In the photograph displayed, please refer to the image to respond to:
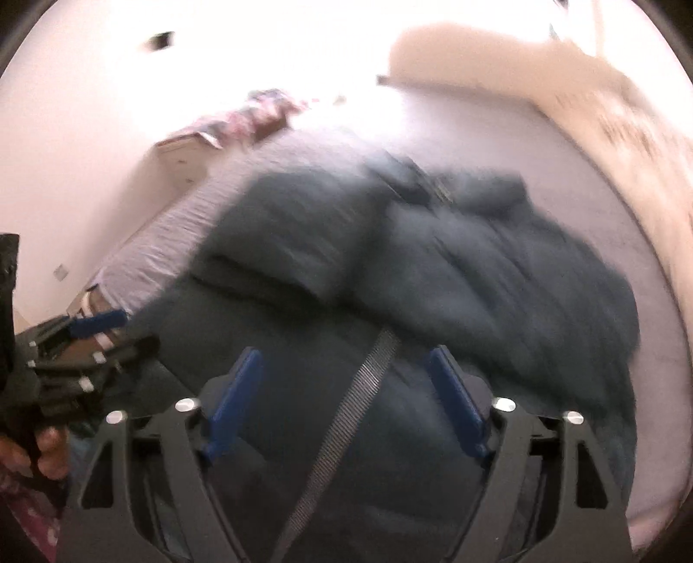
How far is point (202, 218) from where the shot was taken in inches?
16.80

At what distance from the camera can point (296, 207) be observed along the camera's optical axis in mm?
269

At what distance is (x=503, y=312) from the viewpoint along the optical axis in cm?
19.1

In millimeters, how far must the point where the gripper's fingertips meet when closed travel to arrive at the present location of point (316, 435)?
68

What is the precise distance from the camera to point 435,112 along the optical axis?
0.782 metres

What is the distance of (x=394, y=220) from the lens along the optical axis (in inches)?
10.82

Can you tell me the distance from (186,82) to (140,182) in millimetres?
803

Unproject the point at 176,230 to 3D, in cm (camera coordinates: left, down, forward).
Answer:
(31.3, -10.0, 41.7)

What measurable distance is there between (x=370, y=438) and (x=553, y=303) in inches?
7.38

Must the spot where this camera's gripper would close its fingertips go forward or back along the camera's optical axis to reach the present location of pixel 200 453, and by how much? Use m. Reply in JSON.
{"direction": "back", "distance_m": 0.073}

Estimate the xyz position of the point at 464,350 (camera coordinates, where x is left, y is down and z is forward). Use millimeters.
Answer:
(-90, 50, 185)

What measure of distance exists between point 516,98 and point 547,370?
1.887 meters

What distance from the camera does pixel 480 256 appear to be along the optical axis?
23.1 cm

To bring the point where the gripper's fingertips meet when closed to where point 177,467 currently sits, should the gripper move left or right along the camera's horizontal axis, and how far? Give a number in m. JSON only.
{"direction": "left", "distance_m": 0.043}

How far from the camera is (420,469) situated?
0.132m

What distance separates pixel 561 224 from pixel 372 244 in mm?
335

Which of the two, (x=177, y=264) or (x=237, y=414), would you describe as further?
(x=177, y=264)

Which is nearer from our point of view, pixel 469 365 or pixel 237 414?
pixel 237 414

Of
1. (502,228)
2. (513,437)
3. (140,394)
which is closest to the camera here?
(513,437)

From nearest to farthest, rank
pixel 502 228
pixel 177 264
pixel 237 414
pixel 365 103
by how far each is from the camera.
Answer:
pixel 237 414, pixel 502 228, pixel 177 264, pixel 365 103

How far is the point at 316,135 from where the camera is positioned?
65.9 cm

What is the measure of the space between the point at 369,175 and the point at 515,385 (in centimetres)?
31.8

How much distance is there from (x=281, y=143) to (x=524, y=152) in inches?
25.98

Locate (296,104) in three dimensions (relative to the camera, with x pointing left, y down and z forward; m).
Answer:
(0.366, -1.355, 1.665)

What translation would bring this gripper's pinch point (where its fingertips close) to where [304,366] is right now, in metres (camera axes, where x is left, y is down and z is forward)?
(0.030, 0.022, 0.053)

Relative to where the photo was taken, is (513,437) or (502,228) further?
(502,228)

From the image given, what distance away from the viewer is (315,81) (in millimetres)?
2409
